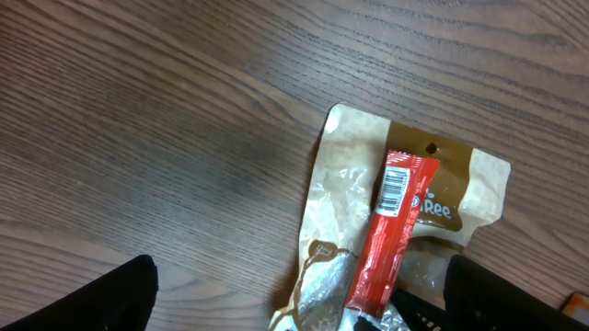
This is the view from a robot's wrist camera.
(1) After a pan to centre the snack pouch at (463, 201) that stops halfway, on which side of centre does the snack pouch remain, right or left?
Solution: Right
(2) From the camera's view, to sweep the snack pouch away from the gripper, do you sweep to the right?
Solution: Yes
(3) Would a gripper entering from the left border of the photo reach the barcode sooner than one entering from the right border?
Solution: No
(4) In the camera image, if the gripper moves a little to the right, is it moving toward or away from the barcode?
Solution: Toward
